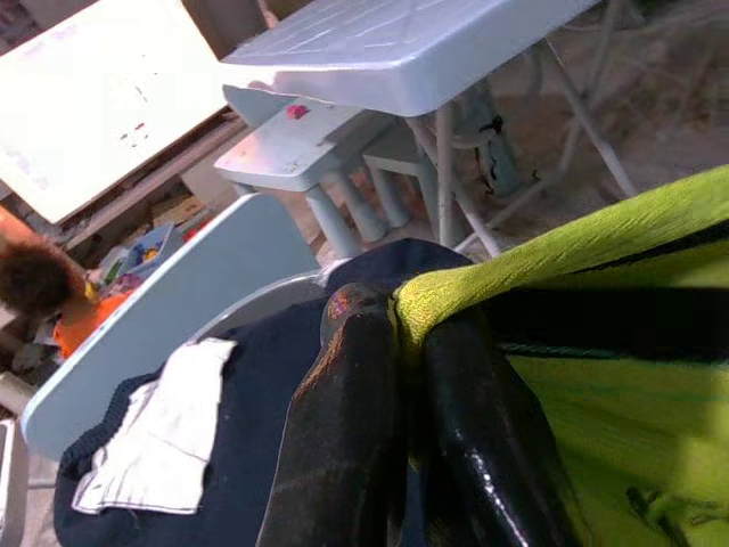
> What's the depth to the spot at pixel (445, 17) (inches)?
15 in.
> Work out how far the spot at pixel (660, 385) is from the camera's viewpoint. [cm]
9 cm.
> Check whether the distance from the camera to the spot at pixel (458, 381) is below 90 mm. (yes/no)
Yes.
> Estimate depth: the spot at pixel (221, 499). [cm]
28 cm.
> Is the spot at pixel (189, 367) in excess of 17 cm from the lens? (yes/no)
Yes.
